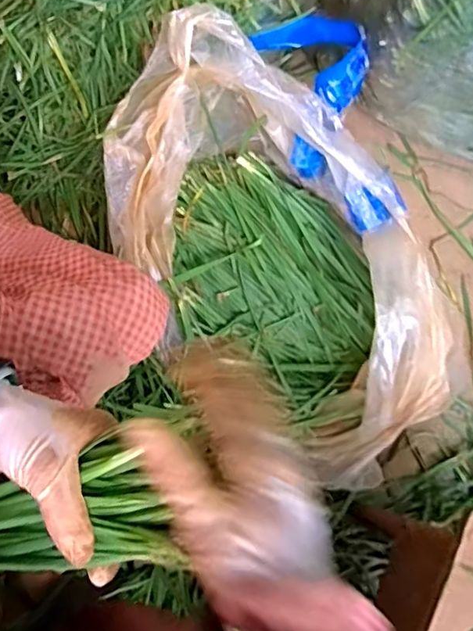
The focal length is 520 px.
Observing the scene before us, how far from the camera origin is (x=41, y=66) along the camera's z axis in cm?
72.9

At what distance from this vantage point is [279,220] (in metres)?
0.846

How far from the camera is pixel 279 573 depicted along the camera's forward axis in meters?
0.245

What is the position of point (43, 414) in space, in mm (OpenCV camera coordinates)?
(-116, 54, 303)

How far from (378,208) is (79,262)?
47.2 centimetres

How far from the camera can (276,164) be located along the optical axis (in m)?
0.872

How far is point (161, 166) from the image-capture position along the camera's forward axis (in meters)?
0.703

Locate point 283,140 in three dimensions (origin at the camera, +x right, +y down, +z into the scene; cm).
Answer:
(6.2, -27.3, 78.5)

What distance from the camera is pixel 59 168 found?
79.1cm

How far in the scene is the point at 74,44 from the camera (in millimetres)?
722

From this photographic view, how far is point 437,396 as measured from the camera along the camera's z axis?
2.590 ft

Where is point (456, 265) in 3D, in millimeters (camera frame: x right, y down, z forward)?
(340, -101, 947)

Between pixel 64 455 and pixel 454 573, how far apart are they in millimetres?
427

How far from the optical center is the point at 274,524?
25.7cm
